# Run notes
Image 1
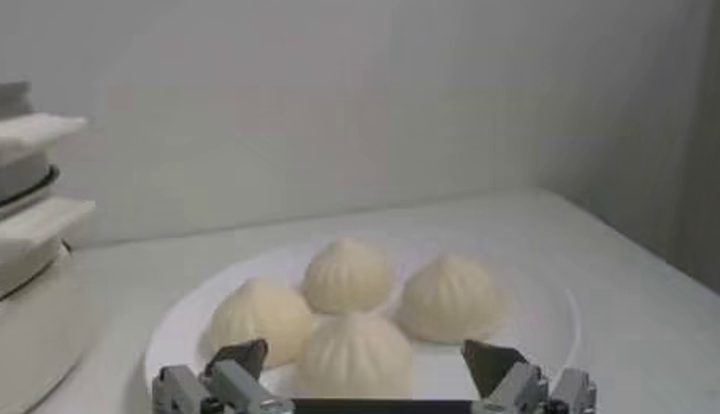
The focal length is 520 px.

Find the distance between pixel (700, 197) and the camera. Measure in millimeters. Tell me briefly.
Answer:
It's about 717mm away.
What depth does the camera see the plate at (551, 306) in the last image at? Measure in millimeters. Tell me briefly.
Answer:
The depth is 408mm.
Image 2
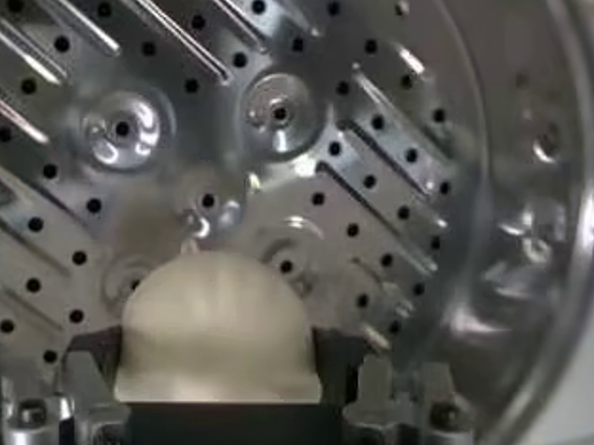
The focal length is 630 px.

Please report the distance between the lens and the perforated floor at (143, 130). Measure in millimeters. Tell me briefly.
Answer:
Its depth is about 259mm.
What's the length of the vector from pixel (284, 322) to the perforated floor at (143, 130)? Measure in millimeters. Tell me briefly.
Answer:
Looks like 101mm.
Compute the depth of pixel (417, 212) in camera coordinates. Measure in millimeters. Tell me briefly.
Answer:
Somewhere near 310mm.
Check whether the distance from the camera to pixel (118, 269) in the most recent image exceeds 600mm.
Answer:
no
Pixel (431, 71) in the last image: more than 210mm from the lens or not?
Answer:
yes
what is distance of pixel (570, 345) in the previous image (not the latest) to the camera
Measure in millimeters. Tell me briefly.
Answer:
I'd estimate 359mm.
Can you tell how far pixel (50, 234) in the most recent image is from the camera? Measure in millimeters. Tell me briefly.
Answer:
Roughly 255mm.
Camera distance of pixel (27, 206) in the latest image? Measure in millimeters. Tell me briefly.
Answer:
Depth: 249mm.
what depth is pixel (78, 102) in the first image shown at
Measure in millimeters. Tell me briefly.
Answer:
Somewhere near 616mm.
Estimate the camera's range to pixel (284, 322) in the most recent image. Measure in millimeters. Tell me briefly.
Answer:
Roughly 231mm.
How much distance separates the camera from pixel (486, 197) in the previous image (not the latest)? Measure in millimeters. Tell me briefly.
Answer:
The depth is 700mm.
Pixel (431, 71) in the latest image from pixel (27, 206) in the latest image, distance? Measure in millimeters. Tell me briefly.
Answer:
Straight line: 192mm.
